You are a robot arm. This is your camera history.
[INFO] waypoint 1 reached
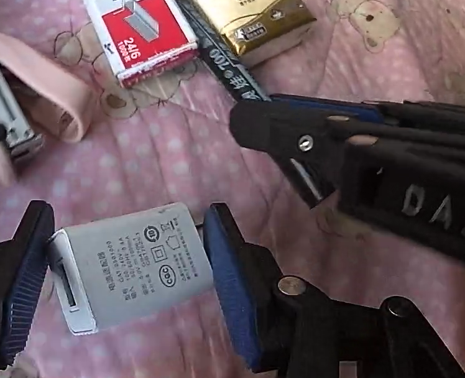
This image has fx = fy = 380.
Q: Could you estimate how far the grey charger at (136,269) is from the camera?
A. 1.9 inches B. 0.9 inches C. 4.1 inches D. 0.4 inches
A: C
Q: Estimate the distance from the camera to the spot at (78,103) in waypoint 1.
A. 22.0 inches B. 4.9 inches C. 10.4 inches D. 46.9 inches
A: B
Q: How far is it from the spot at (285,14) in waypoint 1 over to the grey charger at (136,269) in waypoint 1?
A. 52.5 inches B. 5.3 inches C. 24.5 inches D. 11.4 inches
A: B
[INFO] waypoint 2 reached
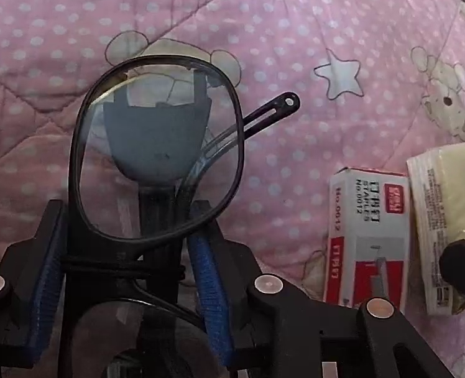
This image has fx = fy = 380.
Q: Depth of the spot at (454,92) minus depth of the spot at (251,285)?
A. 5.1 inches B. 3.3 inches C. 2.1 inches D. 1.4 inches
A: A
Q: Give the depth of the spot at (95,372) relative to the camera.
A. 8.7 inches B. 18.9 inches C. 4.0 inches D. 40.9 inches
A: C
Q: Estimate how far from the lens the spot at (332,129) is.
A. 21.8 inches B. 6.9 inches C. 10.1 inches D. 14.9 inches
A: B
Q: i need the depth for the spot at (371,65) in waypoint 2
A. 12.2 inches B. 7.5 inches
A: B
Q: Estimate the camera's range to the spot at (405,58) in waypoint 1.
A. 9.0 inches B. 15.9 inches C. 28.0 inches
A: A
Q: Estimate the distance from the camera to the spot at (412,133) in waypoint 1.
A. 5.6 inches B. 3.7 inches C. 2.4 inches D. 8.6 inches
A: B
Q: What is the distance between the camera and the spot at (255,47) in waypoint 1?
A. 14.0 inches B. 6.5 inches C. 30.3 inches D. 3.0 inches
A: B
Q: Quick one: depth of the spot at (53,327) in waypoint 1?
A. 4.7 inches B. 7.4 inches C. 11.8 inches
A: A
